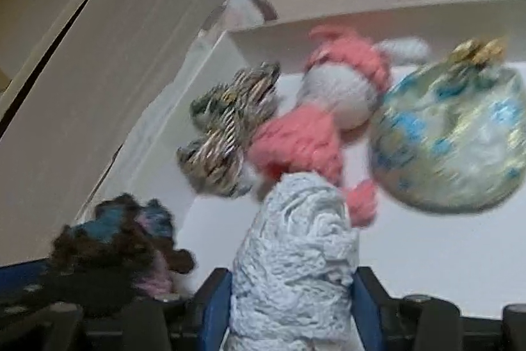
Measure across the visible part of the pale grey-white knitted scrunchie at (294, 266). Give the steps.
Physical size ≈ 3.2 cm
Edges: (232, 282), (350, 297)
Apparent size = √((350 − 232)² + (297 − 282)²) = 119 px
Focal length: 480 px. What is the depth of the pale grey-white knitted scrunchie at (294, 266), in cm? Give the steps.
Depth = focal length × physical size ÷ apparent size = 480 × 3.2 ÷ 119 = 12.9 cm
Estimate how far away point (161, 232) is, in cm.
22.5
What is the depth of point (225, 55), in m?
0.349
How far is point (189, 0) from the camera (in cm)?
53.3
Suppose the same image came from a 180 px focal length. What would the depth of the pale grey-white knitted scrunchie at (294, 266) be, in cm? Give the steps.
Depth = focal length × physical size ÷ apparent size = 180 × 3.2 ÷ 119 = 4.8 cm
